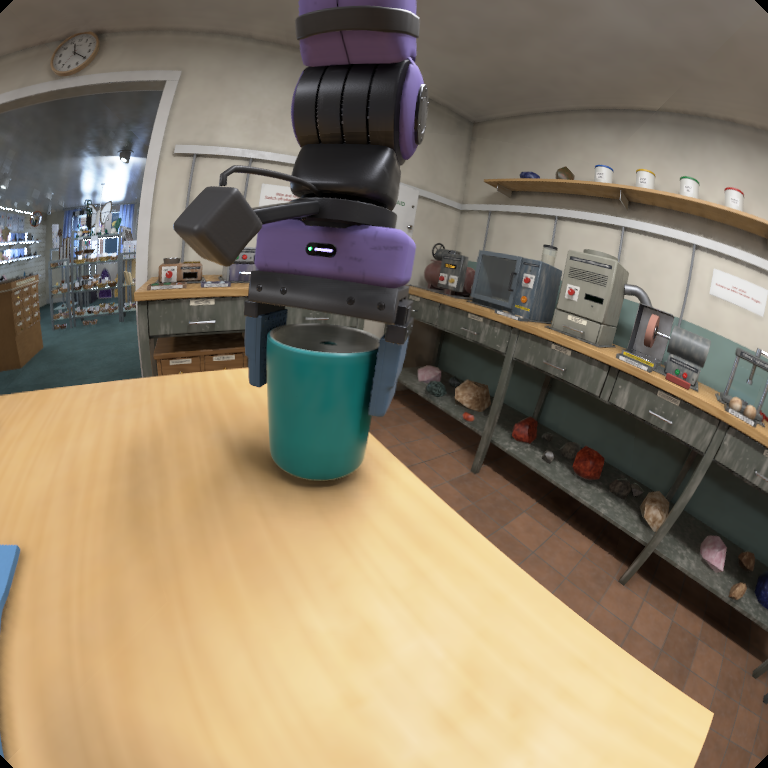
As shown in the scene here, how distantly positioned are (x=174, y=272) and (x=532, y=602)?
1487 millimetres

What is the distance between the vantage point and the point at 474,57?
1.092m

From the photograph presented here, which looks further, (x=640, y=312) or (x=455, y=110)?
(x=455, y=110)

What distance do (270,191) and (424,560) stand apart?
191.9cm

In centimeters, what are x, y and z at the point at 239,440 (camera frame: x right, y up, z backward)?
(-12.5, -4.9, -25.6)

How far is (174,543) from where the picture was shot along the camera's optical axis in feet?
0.476

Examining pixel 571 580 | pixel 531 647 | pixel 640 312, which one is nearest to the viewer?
pixel 531 647

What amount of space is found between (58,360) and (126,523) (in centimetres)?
371.5

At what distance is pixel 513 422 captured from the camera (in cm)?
191.9

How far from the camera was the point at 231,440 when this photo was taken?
0.831ft

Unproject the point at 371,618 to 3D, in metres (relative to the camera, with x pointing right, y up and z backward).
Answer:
(-0.006, -0.118, -0.132)

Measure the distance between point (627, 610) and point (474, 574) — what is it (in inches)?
57.22

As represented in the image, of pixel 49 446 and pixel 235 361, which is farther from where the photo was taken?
pixel 235 361

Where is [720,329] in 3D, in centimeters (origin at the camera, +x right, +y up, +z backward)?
(168.4, 27.3, -95.7)

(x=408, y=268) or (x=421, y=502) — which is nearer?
(x=408, y=268)

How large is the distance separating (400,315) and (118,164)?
4421 mm

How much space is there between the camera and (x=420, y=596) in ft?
0.486

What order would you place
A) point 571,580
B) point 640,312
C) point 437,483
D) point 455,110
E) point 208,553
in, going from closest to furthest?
point 208,553 → point 571,580 → point 640,312 → point 437,483 → point 455,110

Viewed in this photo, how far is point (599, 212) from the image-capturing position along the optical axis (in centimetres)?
141.8

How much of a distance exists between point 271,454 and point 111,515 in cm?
12.9

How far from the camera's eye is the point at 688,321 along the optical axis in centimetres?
111.0

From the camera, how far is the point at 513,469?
1.812 meters

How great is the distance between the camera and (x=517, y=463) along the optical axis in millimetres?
1879
